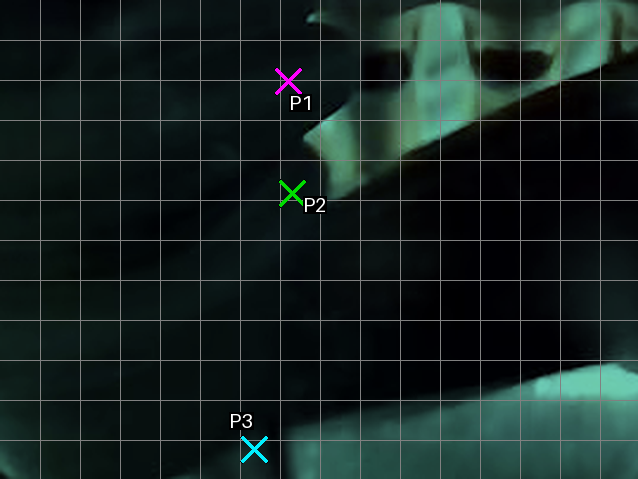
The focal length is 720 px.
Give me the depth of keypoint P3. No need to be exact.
8 centimetres
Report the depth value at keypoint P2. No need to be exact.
6 centimetres
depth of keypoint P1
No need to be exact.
6 centimetres
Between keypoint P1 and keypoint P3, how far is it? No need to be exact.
4 centimetres
